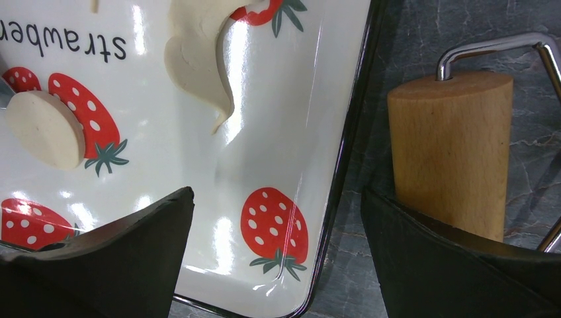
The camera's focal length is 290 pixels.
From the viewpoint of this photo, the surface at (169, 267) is 0.12 m away.
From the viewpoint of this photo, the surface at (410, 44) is 0.12 m away.
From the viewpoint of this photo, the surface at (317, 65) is 0.13 m away.
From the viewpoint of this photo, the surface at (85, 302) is 0.07 m away.
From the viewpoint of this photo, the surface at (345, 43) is 0.12 m away.
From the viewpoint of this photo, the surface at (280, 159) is 0.15 m away.
